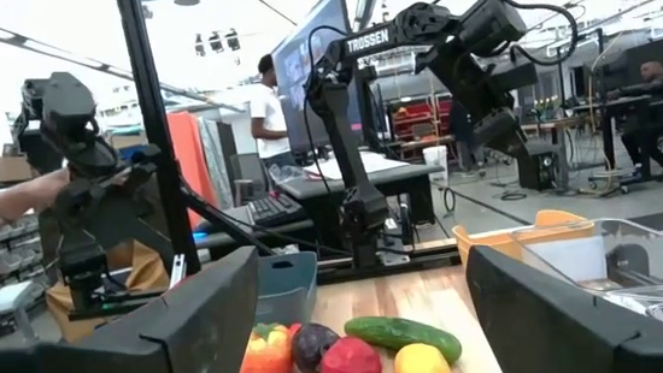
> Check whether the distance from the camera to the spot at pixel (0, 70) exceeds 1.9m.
Yes
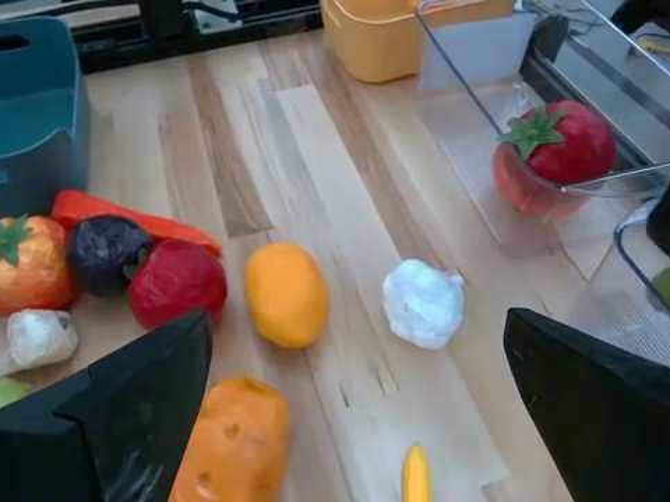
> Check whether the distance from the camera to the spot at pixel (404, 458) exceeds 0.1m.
Yes
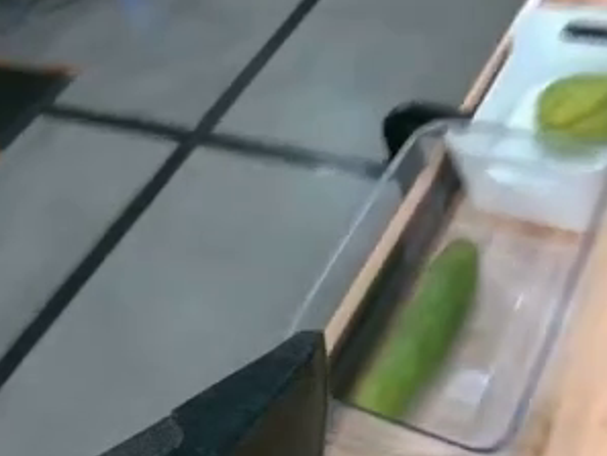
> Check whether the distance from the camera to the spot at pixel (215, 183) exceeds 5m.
No
